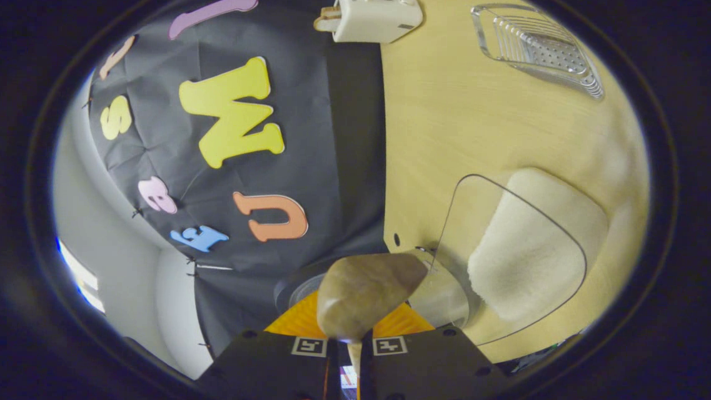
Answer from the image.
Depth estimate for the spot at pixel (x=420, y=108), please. 44.6 centimeters
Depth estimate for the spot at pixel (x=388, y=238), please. 92.8 centimeters
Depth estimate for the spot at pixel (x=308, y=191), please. 76.0 centimeters
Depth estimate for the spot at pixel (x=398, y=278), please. 7.8 centimeters
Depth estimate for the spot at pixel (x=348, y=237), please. 101.6 centimeters
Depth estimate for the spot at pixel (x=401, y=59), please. 42.7 centimeters
